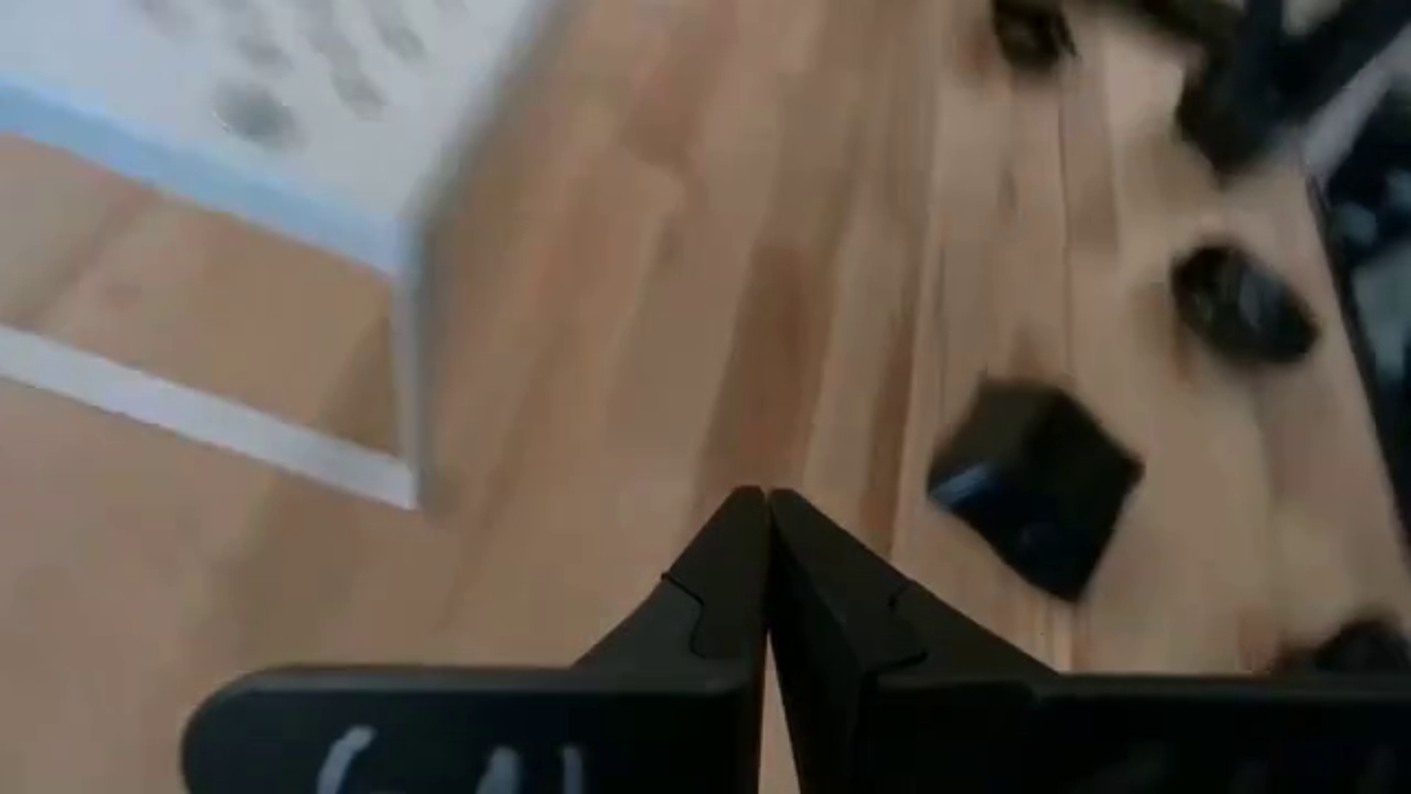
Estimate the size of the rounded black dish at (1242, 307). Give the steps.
True size ~ 9.1 cm
Edge pixels: (1177, 261), (1304, 356)
Size in the image = sqrt((1304 - 1177)**2 + (356 - 261)**2) = 159 px
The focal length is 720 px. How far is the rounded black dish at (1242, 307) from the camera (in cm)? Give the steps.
Distance from the camera = focal length * true size / size in the image = 720 * 9.1 / 159 = 41.2 cm
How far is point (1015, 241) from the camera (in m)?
0.405
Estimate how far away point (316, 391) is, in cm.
24.6
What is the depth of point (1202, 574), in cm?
34.0
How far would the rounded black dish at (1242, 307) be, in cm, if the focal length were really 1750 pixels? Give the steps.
Distance from the camera = focal length * true size / size in the image = 1750 * 9.1 / 159 = 100.2 cm
